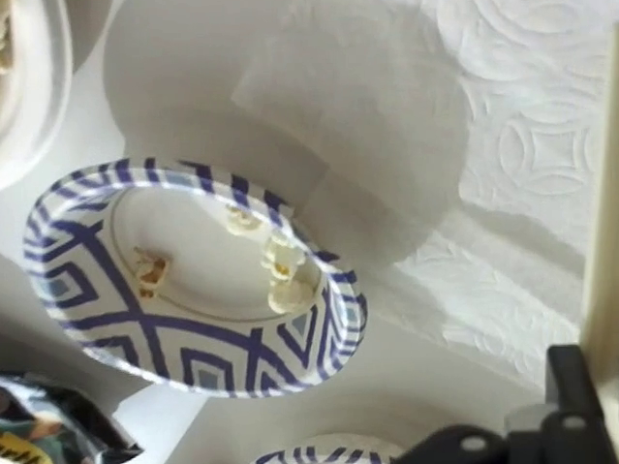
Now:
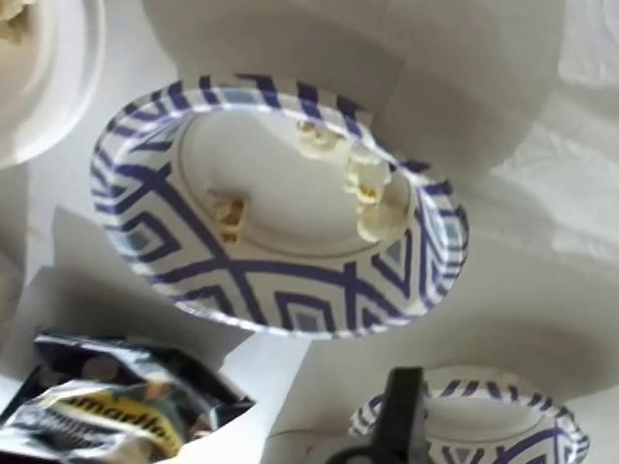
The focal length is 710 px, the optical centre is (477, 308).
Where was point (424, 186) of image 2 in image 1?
[332, 274]
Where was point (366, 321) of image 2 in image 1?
[264, 384]
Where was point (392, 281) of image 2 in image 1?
[294, 350]
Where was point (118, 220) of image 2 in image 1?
[43, 267]
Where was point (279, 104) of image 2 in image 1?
[213, 190]
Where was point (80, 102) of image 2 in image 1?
[30, 159]
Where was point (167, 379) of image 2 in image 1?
[57, 419]
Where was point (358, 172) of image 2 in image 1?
[276, 252]
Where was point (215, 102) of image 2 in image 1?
[156, 180]
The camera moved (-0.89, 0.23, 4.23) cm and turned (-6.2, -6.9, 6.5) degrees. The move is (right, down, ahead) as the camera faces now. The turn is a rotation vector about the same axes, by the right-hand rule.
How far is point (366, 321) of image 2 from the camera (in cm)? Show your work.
Same point in image 1: (264, 384)
Lens distortion: small
Corrected for the turn = (264, 384) rotated by (6.2, 6.9, -6.5) degrees = (361, 324)
Parallax in x = 361 − 366 = -5 px, too small to triangulate
Estimated depth ≈ 33.3 cm
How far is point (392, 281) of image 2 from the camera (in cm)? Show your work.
Same point in image 1: (294, 350)
Lens distortion: small
Corrected for the turn = (294, 350) rotated by (6.2, 6.9, -6.5) degrees = (384, 288)
Parallax in x = 384 − 392 = -8 px, too small to triangulate
Estimated depth ≈ 32.7 cm
